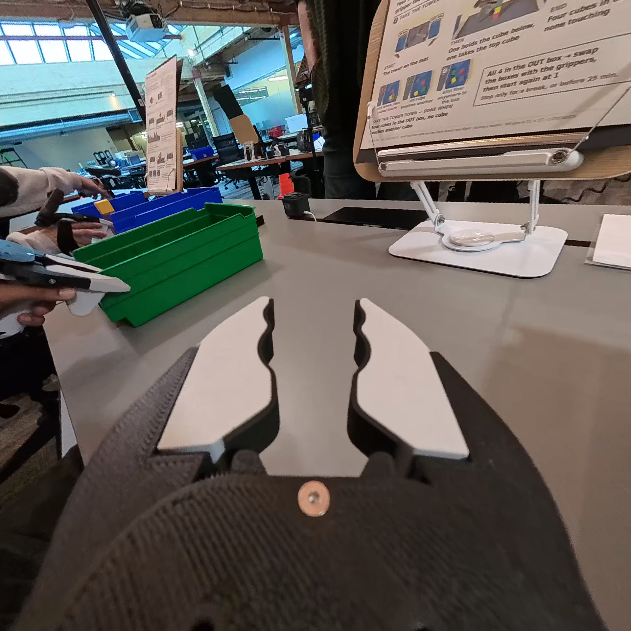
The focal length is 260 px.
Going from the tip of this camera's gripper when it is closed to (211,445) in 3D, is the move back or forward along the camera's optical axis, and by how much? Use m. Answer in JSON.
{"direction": "back", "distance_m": 0.083}

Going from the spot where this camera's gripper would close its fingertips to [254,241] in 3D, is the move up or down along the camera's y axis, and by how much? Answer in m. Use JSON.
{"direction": "up", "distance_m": 0.139}

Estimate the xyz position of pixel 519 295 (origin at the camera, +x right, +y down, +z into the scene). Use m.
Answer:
(0.243, -0.024, 0.315)

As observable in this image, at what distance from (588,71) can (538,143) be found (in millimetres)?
56

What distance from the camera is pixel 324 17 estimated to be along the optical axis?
0.707m

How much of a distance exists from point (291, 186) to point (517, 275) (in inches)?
166.54

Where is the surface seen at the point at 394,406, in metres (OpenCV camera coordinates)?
(0.022, 0.025, 0.074)

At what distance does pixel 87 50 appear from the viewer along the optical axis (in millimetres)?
4855

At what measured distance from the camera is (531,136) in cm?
26.1

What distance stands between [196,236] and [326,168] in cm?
77.2

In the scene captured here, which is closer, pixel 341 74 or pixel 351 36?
pixel 351 36

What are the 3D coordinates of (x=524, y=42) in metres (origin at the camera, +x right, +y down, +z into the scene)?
(0.202, -0.264, 0.256)

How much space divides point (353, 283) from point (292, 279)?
0.366 feet

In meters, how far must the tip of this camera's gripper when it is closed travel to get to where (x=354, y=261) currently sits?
0.343

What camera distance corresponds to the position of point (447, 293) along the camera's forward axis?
345 millimetres

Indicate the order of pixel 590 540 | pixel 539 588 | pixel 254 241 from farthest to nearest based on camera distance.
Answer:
pixel 254 241
pixel 590 540
pixel 539 588

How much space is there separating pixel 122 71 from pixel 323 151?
1294mm

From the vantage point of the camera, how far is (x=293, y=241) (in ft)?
1.991

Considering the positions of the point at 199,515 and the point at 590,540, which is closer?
the point at 199,515

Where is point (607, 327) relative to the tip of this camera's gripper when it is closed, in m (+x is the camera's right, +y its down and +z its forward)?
(0.282, 0.019, 0.110)

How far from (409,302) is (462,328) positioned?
2.89 inches

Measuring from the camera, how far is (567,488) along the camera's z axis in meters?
0.166

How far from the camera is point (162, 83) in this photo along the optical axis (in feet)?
3.321

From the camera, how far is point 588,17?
0.744 ft

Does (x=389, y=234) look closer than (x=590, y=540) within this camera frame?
No

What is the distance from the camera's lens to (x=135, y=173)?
4.576 meters

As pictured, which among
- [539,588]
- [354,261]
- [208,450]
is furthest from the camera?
[354,261]
